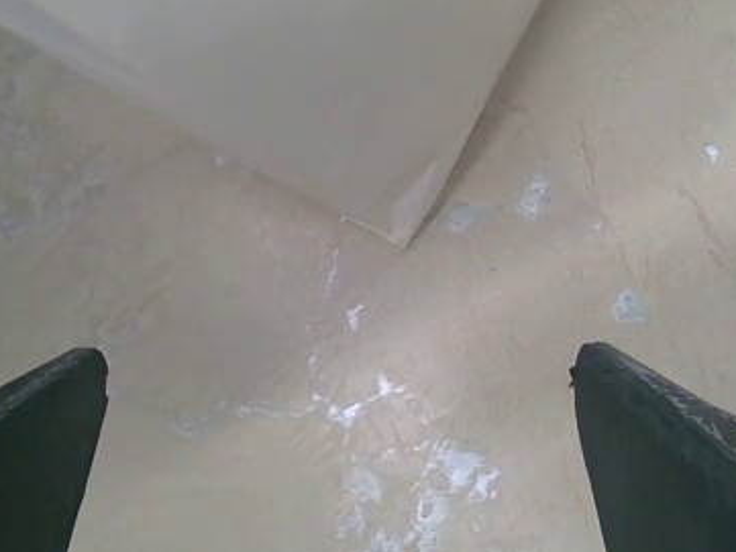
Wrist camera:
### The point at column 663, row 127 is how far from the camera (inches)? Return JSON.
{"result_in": 15.0}

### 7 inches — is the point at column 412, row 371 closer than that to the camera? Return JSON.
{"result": false}

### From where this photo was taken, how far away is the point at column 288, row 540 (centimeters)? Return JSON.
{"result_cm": 40.6}

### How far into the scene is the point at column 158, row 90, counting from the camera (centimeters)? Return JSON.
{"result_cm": 24.3}

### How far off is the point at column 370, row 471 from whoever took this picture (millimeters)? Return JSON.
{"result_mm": 399}

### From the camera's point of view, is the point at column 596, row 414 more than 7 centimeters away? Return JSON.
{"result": true}

